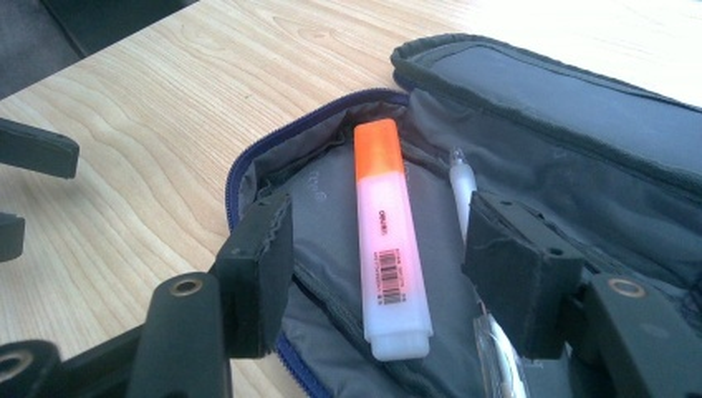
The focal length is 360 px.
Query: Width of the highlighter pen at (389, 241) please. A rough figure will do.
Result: Approximately 2 cm
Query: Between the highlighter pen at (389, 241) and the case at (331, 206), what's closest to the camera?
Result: The highlighter pen
